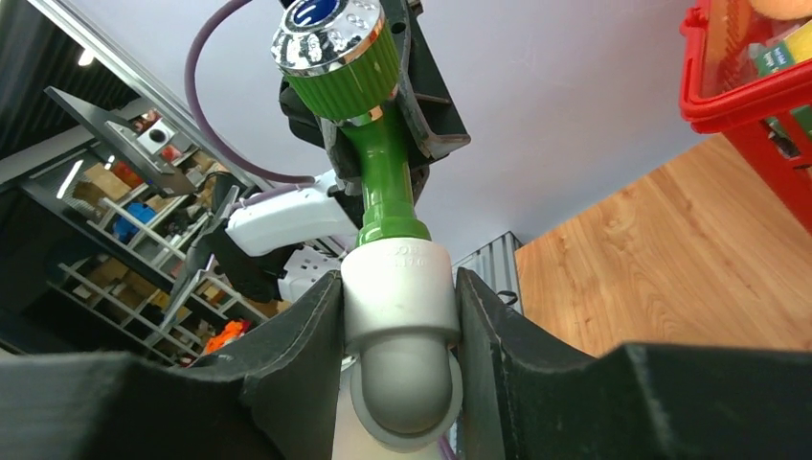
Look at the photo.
<question>In photo terms, if a rope tied to the red basket at (729, 107) is pulled rightwards, does the red basket at (729, 107) move away from the centre or toward the centre?</question>
<answer>Away from the centre.</answer>
<question>Where, left or right, would the red basket at (729, 107) be in a top-bottom flipped copy of the picture?</question>
<answer>Right.</answer>
